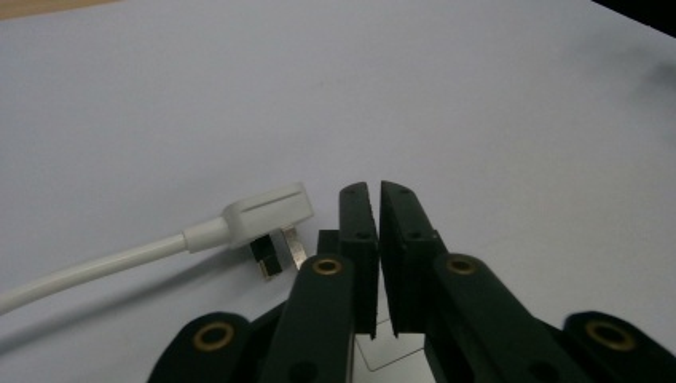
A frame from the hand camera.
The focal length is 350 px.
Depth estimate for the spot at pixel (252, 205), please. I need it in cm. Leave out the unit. 13.8
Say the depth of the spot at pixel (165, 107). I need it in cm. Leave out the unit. 21.9
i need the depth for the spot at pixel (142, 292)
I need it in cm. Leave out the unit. 14.8
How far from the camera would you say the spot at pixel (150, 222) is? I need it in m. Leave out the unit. 0.169
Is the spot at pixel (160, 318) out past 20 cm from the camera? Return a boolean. False
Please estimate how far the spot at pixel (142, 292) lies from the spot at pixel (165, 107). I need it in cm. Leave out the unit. 12.3
